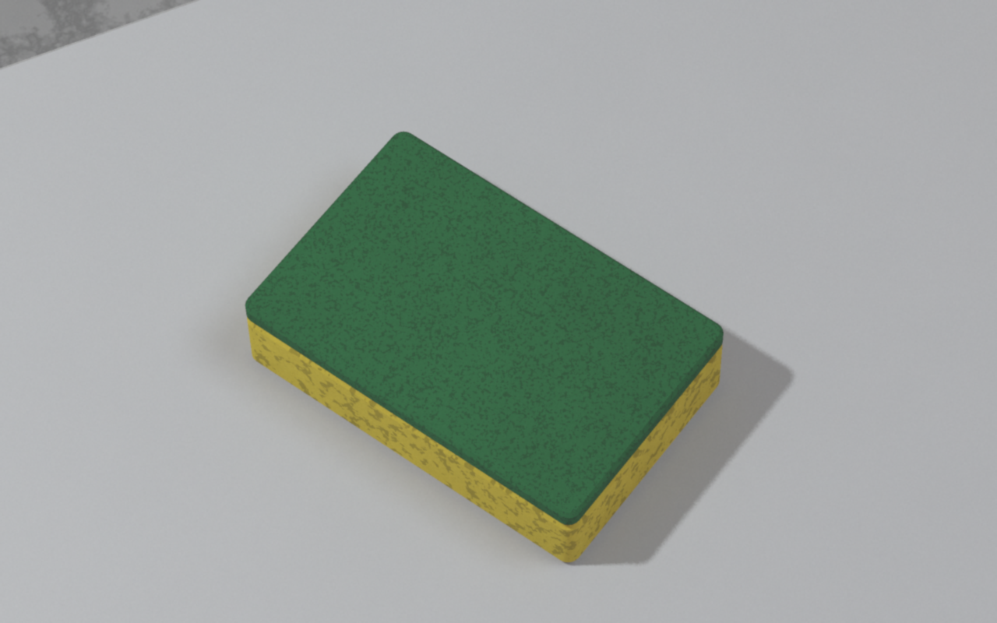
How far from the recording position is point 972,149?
1.055 meters

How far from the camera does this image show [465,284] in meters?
1.000

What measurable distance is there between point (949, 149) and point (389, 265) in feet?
0.560

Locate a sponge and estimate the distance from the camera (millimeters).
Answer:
[485,344], 990 millimeters

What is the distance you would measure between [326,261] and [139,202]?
7.3 centimetres

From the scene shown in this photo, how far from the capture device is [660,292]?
99.8 centimetres

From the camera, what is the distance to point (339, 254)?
100.5 cm

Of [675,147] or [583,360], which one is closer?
[583,360]

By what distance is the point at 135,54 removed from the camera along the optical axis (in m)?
1.075

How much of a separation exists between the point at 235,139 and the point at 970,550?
0.243 m

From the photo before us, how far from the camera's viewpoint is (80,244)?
104.2 cm

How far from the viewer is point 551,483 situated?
3.178ft

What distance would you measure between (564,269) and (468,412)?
0.051m

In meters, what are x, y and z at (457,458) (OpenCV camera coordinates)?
(-0.011, 0.039, 0.981)

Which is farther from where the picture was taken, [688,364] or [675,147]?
[675,147]

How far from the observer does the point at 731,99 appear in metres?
1.064

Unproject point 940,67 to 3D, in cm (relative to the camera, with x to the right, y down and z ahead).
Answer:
(12.8, -7.1, 106.9)
